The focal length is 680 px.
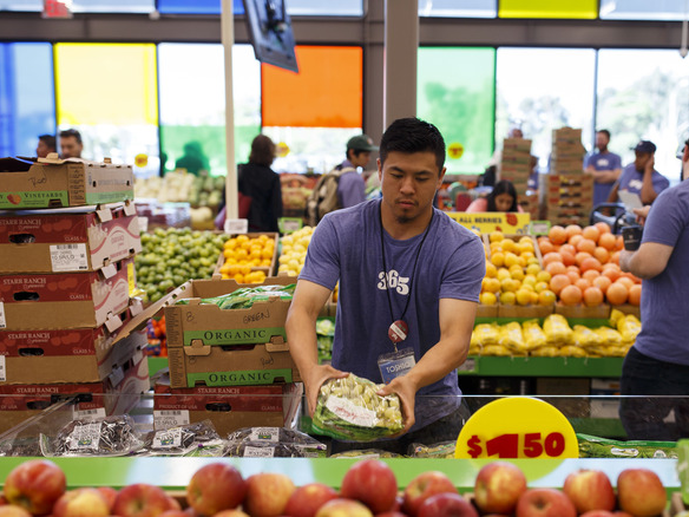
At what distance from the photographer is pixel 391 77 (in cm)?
421

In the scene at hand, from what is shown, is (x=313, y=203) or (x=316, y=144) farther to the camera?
(x=316, y=144)

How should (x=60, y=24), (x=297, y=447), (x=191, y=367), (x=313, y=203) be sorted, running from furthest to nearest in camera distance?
1. (x=60, y=24)
2. (x=313, y=203)
3. (x=191, y=367)
4. (x=297, y=447)

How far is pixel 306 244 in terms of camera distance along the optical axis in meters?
5.21

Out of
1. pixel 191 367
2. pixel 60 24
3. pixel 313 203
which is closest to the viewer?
pixel 191 367

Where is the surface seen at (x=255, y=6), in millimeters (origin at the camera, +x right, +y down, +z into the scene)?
(-619, -1756, 4774)

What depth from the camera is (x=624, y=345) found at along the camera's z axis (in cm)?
407

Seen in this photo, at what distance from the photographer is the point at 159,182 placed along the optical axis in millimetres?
10721

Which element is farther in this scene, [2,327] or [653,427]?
[2,327]

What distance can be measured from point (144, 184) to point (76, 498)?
10070 mm

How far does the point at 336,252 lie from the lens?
2.28 m

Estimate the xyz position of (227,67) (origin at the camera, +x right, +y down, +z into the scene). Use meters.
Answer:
(-0.89, -1.45, 5.23)

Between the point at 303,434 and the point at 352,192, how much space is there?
4.04 metres

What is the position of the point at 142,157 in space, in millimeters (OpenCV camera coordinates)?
(-2583, -1291, 8824)

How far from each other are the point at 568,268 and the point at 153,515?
3.98 m

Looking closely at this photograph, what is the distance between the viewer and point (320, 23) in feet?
38.2

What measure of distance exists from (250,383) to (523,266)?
8.94ft

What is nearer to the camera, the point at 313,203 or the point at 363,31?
the point at 313,203

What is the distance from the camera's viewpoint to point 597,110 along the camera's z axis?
11.9m

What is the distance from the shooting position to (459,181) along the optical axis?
10906 millimetres

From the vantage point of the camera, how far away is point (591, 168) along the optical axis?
10497 mm

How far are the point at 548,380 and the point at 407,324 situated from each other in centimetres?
227

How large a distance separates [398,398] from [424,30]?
11.0 m
